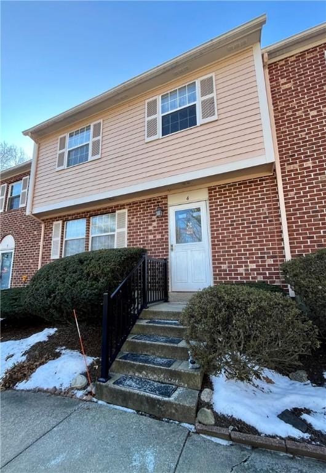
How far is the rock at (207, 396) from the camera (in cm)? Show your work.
Opposite edges: (206, 388), (206, 403)
Physical span ~ 16.7 cm
Span in the image = 403 - 388 = 15 px
Focal length ~ 230 px
Distance from the camera = focal length * physical span / span in the image = 230 * 16.7 / 15 = 256.1 cm
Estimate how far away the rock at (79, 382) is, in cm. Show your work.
Opposite edges: (71, 381), (88, 381)
Physical span ~ 23.3 cm
Span in the image = 88 - 71 = 17 px
Distance from the camera = focal length * physical span / span in the image = 230 * 23.3 / 17 = 315.2 cm
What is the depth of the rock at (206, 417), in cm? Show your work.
Opposite edges: (196, 418), (214, 418)
Physical span ~ 17.9 cm
Span in the image = 214 - 196 = 18 px
Distance from the camera = focal length * physical span / span in the image = 230 * 17.9 / 18 = 228.7 cm
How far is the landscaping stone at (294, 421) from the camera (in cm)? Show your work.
Opposite edges: (281, 412), (308, 429)
Physical span ~ 30.2 cm
Span in the image = sqrt((308 - 281)**2 + (429 - 412)**2) = 32 px
Distance from the camera = focal length * physical span / span in the image = 230 * 30.2 / 32 = 217.1 cm
